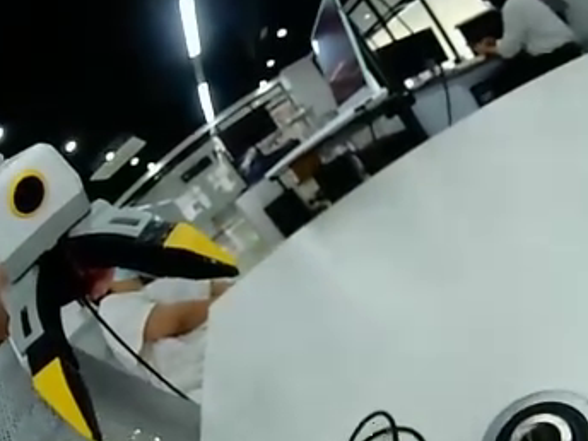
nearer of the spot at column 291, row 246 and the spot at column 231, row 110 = The spot at column 291, row 246.
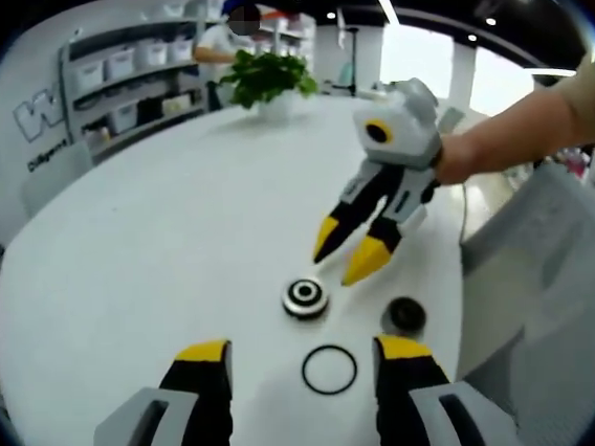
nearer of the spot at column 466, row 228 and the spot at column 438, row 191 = The spot at column 466, row 228.
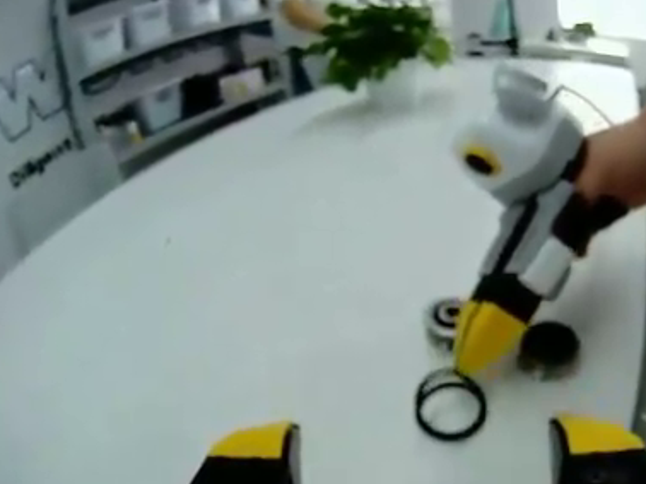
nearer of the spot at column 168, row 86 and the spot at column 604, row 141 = The spot at column 604, row 141.
